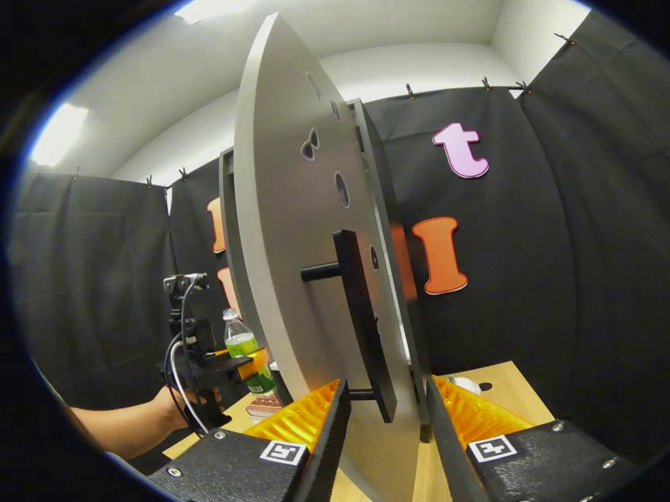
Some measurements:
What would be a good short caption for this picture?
Gripper reaching for a door handle
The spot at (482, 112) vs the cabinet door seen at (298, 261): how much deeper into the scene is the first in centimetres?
48 centimetres
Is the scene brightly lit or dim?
It is well lit, with bright lights glowing on the ceiling.
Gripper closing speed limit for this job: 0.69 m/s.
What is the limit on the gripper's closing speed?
0.69 m/s
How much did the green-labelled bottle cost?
Can't tell from the photo.
